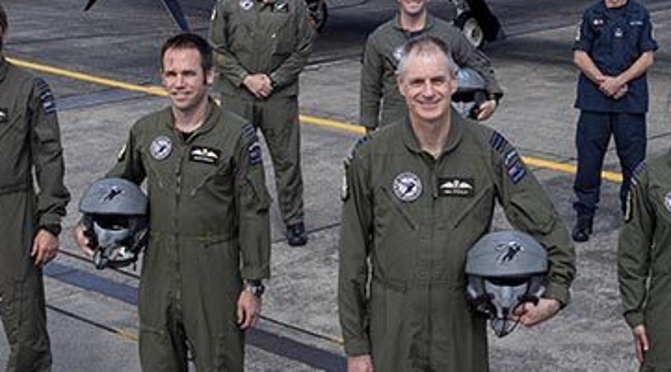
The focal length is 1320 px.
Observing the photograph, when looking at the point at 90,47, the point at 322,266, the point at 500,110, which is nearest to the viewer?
the point at 322,266

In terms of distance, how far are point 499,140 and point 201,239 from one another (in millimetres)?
1345

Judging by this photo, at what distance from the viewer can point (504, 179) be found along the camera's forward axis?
15.2 ft

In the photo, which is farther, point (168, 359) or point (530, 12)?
point (530, 12)

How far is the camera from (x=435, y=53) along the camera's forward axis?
14.6 ft

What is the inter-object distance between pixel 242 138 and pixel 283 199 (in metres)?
3.85

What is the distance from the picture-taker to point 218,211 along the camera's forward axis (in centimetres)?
538

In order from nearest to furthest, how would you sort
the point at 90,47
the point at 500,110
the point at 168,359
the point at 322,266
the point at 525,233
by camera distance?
the point at 525,233, the point at 168,359, the point at 322,266, the point at 500,110, the point at 90,47

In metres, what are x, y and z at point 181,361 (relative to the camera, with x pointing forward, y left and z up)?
(5.49, 0.63, -0.72)

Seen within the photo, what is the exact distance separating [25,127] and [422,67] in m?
2.45

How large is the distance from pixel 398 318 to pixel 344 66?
11.7 metres

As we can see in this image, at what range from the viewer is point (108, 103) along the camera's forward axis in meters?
14.0

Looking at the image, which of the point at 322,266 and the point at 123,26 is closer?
the point at 322,266

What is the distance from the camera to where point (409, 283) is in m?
4.58

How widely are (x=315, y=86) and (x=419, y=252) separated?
1039cm

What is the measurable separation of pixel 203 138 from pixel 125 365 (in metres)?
2.27

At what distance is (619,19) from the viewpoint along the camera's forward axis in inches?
345

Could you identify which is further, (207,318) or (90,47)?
(90,47)

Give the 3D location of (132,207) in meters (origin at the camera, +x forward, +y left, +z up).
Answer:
(5.33, 0.80, -0.09)

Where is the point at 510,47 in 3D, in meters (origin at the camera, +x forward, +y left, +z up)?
(17.29, -2.30, 1.83)

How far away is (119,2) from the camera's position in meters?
22.0

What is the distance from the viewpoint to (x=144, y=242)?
5.43 m

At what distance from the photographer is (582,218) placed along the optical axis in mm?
9146
